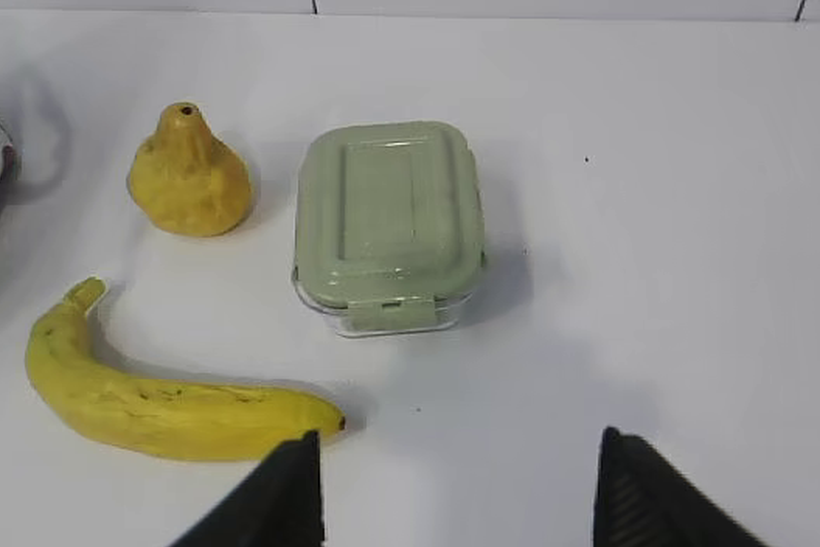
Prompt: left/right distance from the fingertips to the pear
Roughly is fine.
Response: Approximately 16 centimetres to the left.

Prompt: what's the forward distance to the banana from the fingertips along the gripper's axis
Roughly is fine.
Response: Looks like 24 centimetres.

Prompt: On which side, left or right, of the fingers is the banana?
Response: Left.

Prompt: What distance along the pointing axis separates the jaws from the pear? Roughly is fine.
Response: Something like 37 centimetres.

